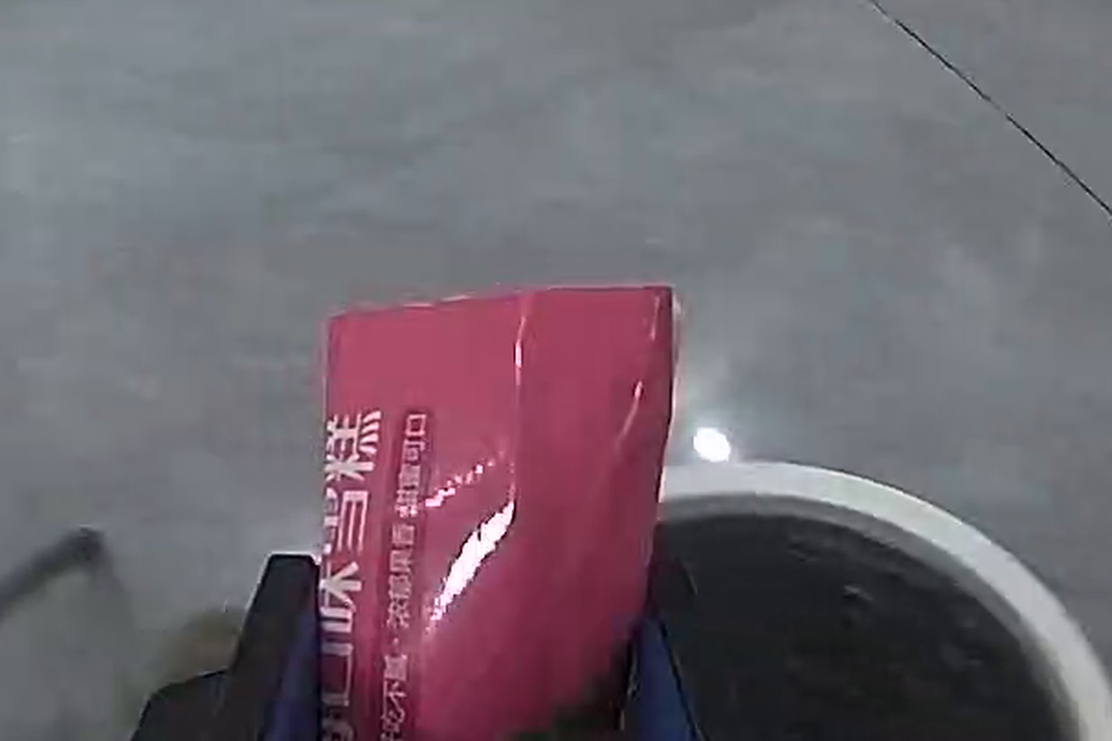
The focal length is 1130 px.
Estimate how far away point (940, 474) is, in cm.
63.7
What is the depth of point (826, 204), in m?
0.795
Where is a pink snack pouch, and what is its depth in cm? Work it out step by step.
Position in the image: (496, 431)
Endpoints: (317, 615), (632, 631)
Apparent size = √((632 - 317)² + (631 - 615)²) = 315 px
Physical size ≈ 3.1 cm
Distance from the camera = focal length × physical size / apparent size = 1130 × 3.1 / 315 = 11.1 cm
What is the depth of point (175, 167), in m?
1.001
